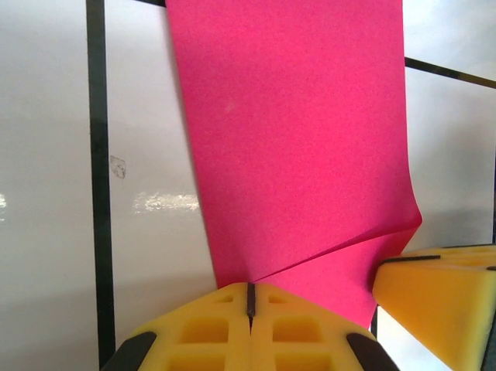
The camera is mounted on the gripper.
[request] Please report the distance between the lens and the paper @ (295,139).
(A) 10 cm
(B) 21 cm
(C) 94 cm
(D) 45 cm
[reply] A
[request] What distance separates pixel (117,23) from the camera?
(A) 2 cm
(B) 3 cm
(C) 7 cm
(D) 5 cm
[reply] C
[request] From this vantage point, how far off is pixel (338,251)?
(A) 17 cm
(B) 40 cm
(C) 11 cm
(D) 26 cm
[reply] C
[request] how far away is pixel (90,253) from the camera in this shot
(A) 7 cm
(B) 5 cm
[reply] A
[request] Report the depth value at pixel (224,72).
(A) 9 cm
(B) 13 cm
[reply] A
